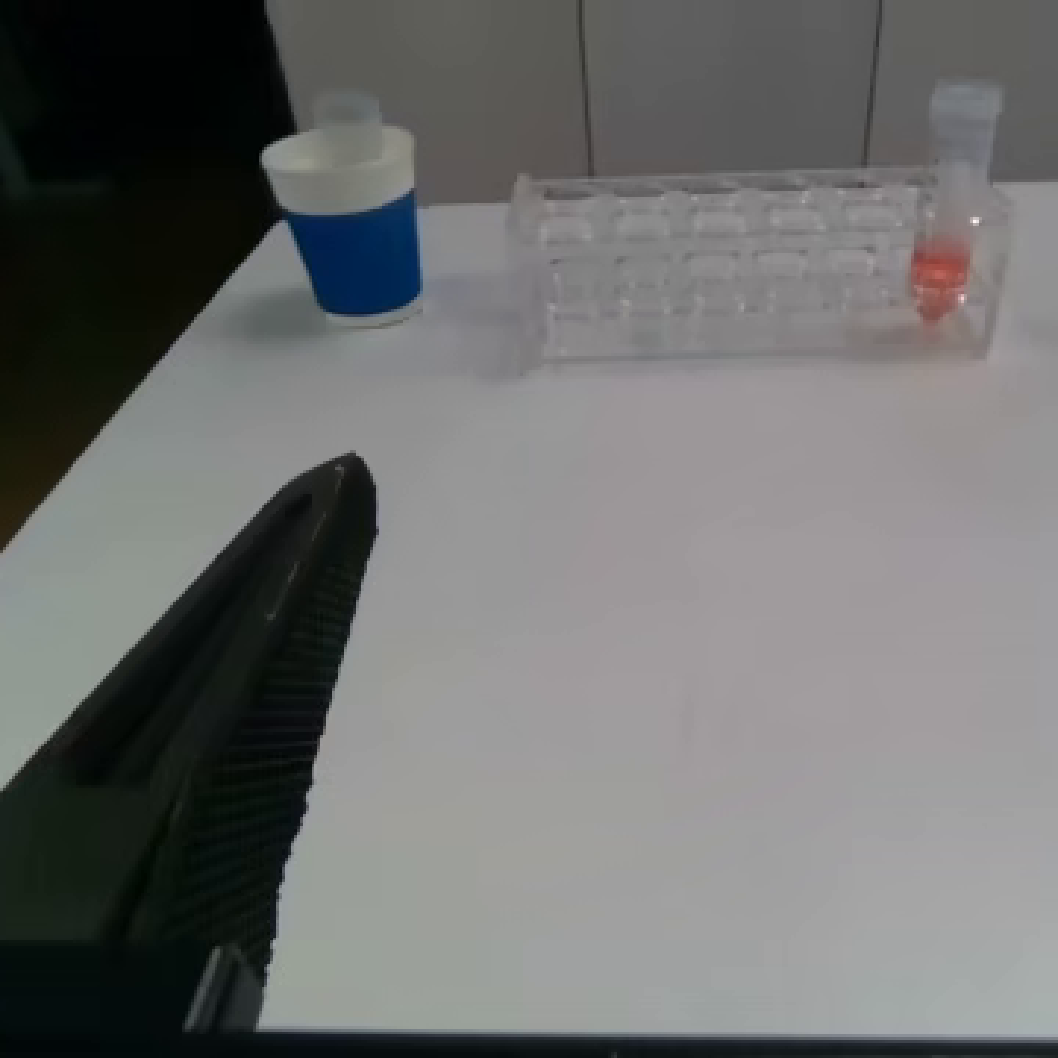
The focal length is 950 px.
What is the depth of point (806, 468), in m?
0.406
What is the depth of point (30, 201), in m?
2.918
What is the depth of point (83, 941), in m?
0.062
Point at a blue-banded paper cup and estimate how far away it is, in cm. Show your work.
Position in the image: (354, 186)
Edge pixels: (336, 126), (349, 323)
Size in the image = √((349 − 336)² + (323 − 126)²) = 197 px
Physical size ≈ 10.5 cm
Depth = focal length × physical size / size in the image = 950 × 10.5 / 197 = 50.6 cm
